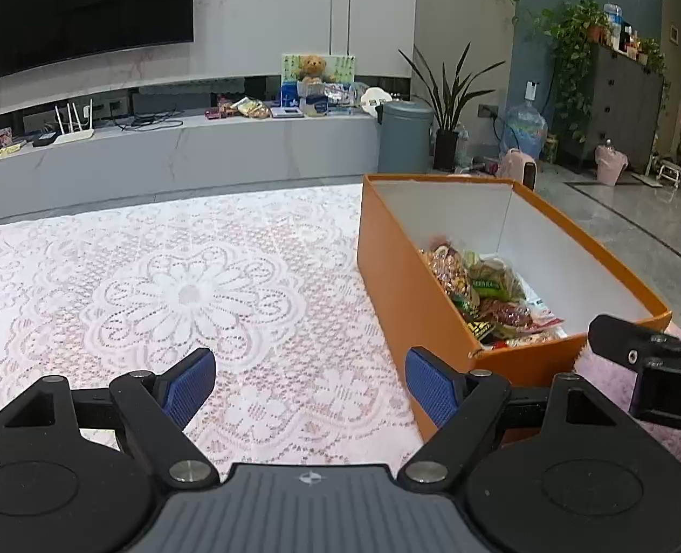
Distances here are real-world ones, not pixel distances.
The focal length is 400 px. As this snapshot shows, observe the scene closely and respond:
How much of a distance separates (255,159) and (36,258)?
140.6cm

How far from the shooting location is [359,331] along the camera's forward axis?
1.315 feet

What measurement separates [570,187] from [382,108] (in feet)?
4.21

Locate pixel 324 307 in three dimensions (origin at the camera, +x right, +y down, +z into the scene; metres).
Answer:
(-0.017, 0.033, 0.429)

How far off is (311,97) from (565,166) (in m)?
1.89

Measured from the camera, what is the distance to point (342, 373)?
0.35 m

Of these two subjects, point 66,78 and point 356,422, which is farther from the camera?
point 66,78

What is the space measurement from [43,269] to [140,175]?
4.456 ft

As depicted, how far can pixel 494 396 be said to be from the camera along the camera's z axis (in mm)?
88

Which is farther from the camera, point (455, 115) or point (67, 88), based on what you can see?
point (455, 115)

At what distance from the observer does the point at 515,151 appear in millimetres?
1791

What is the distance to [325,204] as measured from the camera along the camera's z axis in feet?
2.15

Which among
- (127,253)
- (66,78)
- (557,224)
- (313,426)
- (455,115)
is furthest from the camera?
(455,115)

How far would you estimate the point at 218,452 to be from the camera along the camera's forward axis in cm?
27.2

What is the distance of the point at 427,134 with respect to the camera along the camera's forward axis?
172.4 centimetres

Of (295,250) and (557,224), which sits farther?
(295,250)

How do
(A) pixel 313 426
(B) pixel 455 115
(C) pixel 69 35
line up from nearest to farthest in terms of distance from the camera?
(A) pixel 313 426 < (C) pixel 69 35 < (B) pixel 455 115

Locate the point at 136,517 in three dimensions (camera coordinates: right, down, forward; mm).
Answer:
(-30, 38, 48)

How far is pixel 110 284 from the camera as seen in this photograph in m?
0.44

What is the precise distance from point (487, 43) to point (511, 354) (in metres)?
2.45

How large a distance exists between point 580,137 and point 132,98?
276.5 cm

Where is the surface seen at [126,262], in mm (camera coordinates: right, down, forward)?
(-283, -17, 479)

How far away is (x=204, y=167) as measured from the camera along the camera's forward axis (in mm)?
1712
